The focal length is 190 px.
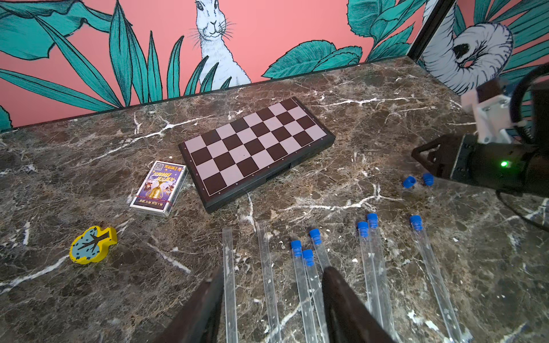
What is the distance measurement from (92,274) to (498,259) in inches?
24.07

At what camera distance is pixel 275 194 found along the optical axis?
13.90 inches

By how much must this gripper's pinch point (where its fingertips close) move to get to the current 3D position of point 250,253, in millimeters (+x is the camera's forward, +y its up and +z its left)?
(200, -75, 30)

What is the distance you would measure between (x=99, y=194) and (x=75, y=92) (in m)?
0.269

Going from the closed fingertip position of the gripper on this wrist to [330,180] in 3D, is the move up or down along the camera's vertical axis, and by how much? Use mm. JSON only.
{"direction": "up", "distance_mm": 25}

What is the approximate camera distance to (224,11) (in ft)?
1.406

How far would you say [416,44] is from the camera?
2.079 feet

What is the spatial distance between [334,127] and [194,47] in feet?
1.237

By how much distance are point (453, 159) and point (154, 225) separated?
46.9cm

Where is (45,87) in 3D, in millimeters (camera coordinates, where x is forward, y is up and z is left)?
(415, 159, 485)

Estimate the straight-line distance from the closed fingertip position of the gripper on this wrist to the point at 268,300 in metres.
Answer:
0.207

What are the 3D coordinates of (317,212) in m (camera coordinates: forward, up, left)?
(0.336, -0.075, -0.083)

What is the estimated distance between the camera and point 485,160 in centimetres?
24.7

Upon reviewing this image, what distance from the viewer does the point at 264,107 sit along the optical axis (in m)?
0.482

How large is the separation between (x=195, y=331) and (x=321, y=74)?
624 mm

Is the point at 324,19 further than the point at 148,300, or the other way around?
the point at 324,19

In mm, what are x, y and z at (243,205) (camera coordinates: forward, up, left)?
(340, -65, 47)

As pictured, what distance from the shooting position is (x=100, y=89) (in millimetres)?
452

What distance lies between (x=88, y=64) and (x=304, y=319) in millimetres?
607

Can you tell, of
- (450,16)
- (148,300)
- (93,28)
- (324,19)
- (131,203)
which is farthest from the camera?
(450,16)

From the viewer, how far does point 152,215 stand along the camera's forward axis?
1.063 ft

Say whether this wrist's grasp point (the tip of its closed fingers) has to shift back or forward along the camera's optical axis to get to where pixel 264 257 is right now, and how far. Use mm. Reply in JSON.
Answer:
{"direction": "forward", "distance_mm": 198}

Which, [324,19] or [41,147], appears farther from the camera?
[324,19]

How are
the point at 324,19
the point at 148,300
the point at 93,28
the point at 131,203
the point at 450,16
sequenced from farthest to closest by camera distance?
the point at 450,16 > the point at 324,19 > the point at 93,28 > the point at 131,203 > the point at 148,300

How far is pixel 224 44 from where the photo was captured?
476mm

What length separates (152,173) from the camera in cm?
34.7

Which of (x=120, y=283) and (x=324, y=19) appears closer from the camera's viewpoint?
(x=120, y=283)
